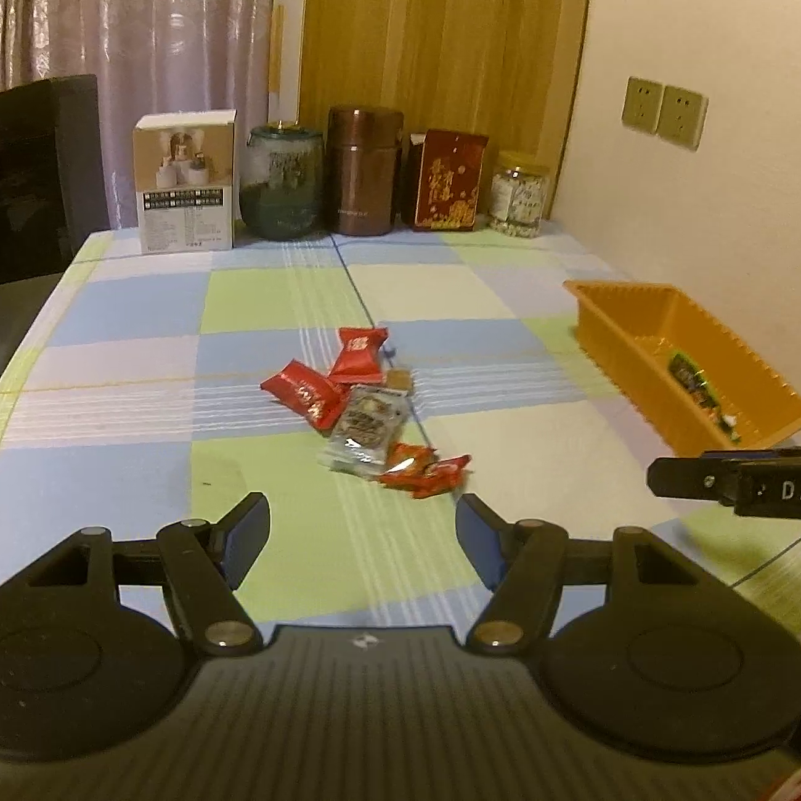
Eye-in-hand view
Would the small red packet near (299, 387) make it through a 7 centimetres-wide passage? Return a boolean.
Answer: True
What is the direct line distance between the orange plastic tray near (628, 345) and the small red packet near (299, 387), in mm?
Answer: Roughly 285 millimetres
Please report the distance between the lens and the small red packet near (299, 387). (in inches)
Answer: Roughly 13.6 inches
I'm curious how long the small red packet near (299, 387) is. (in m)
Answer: Roughly 0.057 metres
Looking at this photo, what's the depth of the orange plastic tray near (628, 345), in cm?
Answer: Roughly 36.0 centimetres
